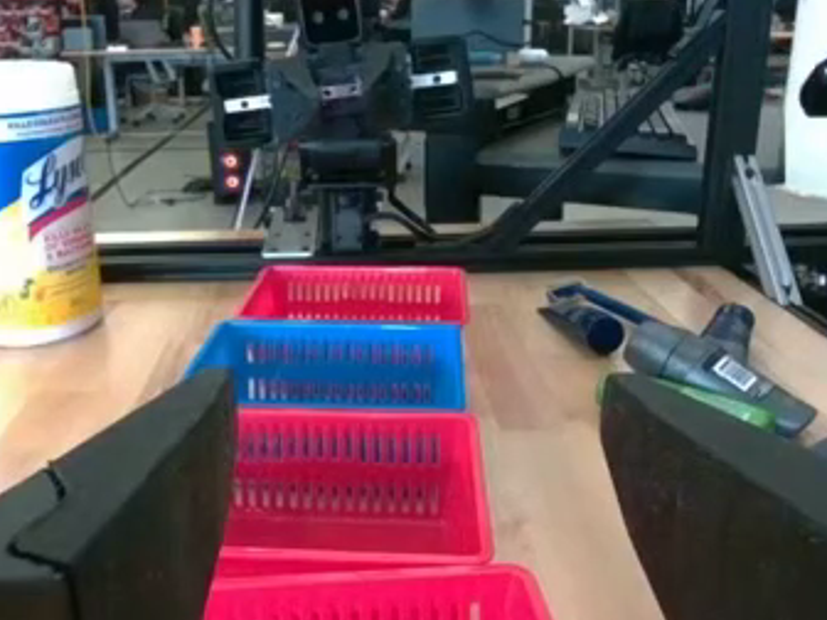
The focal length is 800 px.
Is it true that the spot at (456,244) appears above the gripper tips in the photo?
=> yes
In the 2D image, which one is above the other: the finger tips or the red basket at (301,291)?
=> the red basket at (301,291)
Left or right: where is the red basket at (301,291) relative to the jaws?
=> left
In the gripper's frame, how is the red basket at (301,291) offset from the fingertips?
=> 1.7 inches left; 5.5 inches down; 15.1 inches forward
